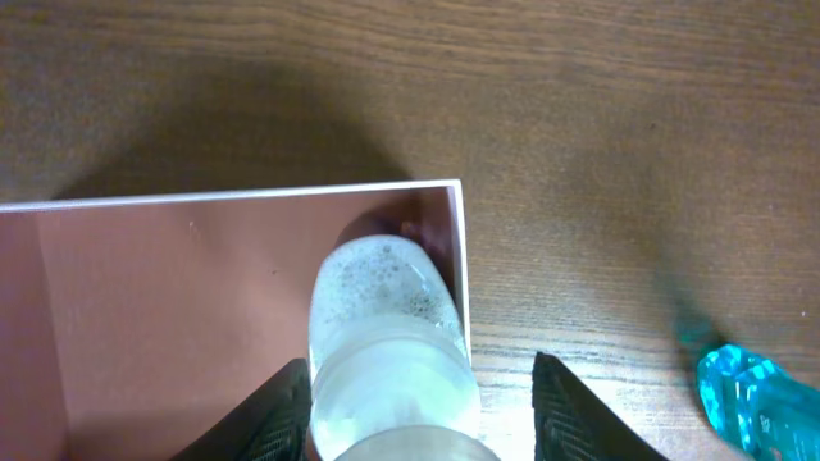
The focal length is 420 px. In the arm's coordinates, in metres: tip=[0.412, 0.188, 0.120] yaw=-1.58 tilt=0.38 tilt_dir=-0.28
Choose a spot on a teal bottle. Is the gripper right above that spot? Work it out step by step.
Teal bottle: pixel (761, 407)
Where the gripper would land: (381, 279)
Gap right in the image ≈ 0.190 m
Gap up in the image ≈ -0.059 m
Image right, in the arm's axes = (cos(yaw), sin(yaw)) = (cos(-1.58), sin(-1.58)) = (-0.009, -1.000)
Image up, in the arm's axes = (-sin(yaw), cos(yaw)) = (1.000, -0.009)
Move = gap right · image right + gap up · image up = 0.190 · (-0.009, -1.000) + (-0.059) · (1.000, -0.009) = (-0.061, -0.189) m
Target = tip + move = (0.412, 0.188) + (-0.061, -0.189) = (0.351, -0.001) m
Length of the move = √((-0.061)² + (-0.189)²) = 0.199 m
Lined up (within 0.02 m)? 0.199 ≥ 0.02, so no
